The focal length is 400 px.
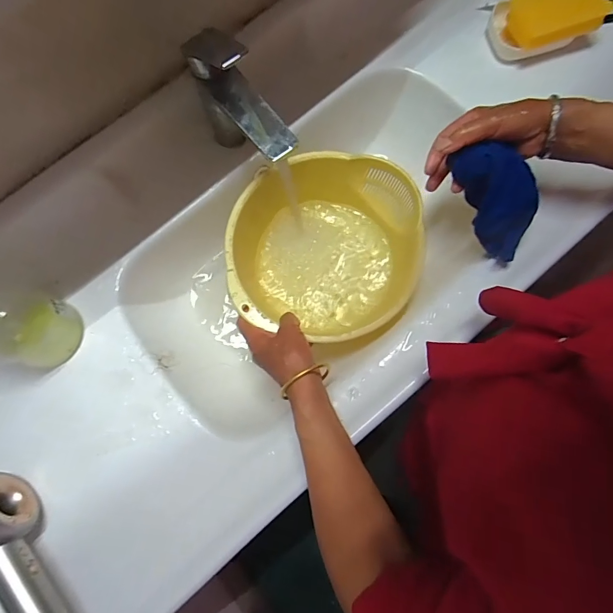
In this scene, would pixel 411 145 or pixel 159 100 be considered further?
pixel 411 145

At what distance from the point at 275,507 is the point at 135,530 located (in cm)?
15.7

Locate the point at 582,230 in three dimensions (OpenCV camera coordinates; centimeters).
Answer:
(32.3, -8.9, 46.8)

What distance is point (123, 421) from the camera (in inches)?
18.88

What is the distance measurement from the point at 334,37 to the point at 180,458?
1.983 ft

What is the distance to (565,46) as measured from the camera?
1.782 ft

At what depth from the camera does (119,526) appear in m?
0.440

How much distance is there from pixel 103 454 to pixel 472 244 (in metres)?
0.537

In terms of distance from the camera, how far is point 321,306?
565 millimetres

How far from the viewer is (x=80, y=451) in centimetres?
47.1

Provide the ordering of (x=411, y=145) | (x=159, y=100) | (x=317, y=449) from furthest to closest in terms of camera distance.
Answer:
(x=411, y=145) > (x=159, y=100) > (x=317, y=449)

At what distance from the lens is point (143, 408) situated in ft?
1.582

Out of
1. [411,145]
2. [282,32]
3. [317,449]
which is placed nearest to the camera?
[317,449]

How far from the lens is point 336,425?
40.2 centimetres

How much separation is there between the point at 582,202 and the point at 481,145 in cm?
18.3

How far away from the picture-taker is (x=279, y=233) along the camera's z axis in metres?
0.576

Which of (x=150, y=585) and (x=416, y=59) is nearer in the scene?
(x=150, y=585)

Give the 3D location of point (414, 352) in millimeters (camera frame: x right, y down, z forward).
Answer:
(128, 54, 472)

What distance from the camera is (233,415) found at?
0.496 m

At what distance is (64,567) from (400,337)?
0.450 m

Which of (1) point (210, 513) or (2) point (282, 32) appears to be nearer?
(1) point (210, 513)

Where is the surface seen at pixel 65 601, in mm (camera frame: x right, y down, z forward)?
(-244, 298, 404)

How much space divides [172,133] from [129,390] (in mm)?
330
